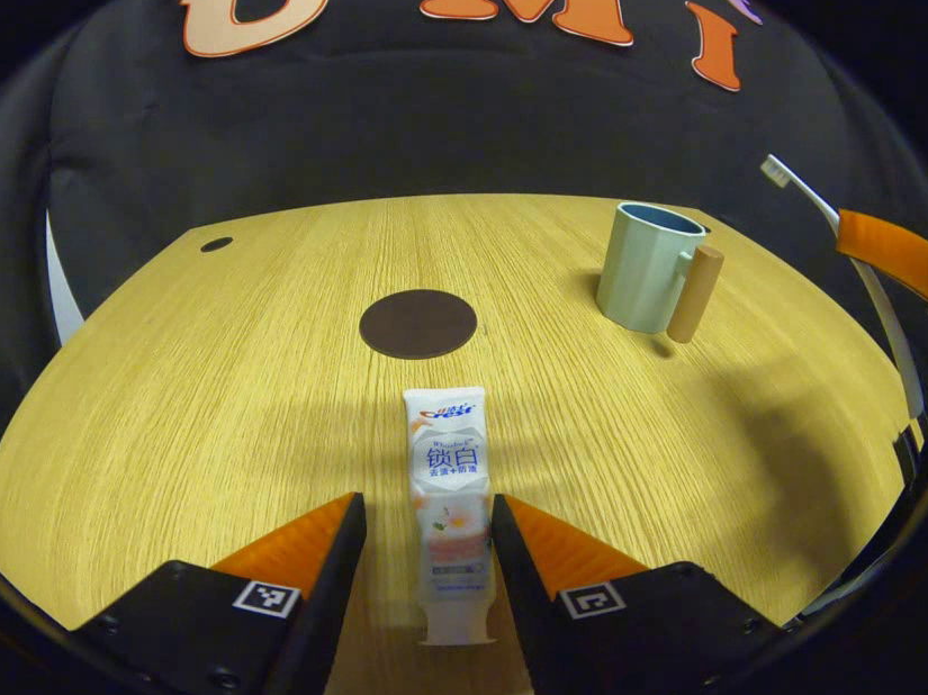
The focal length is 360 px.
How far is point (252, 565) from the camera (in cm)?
8.2
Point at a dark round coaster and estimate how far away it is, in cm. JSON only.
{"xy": [419, 323], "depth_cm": 29.0}
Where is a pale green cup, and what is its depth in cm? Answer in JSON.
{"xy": [647, 265], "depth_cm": 23.1}
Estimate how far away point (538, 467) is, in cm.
18.0
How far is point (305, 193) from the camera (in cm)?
59.2
